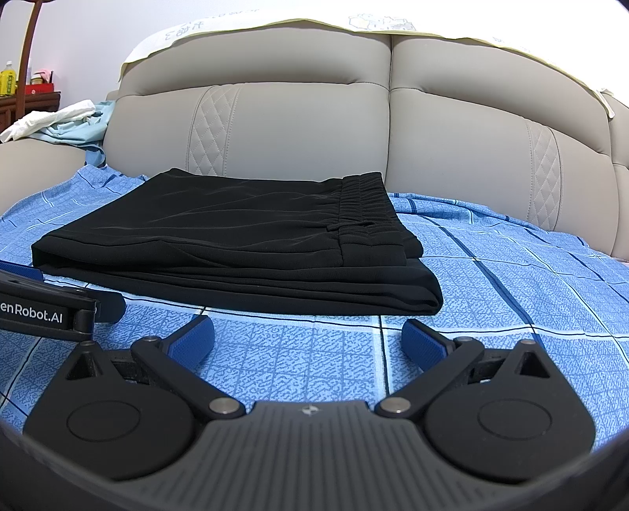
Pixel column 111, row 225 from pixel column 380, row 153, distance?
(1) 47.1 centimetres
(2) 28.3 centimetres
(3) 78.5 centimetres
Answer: 1
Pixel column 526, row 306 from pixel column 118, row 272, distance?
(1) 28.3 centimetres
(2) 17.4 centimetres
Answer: 1
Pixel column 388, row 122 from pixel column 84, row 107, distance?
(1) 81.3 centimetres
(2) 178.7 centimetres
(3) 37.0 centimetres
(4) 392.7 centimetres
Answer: 1
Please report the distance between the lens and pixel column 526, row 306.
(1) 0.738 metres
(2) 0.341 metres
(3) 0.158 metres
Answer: 3
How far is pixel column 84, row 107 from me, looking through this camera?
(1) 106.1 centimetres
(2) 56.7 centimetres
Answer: 2
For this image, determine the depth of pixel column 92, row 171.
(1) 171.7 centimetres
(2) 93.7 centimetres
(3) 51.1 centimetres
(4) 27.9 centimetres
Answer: 3
